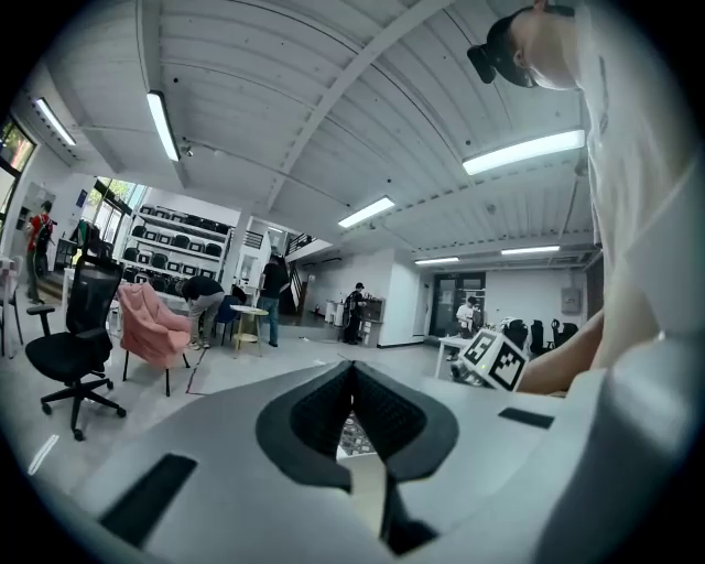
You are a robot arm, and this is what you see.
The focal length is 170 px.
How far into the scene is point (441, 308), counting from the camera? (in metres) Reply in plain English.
Looks like 5.41 m.
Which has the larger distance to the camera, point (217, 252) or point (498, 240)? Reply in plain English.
Looks like point (498, 240).
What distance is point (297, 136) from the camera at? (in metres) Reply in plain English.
Maybe 1.57 m.
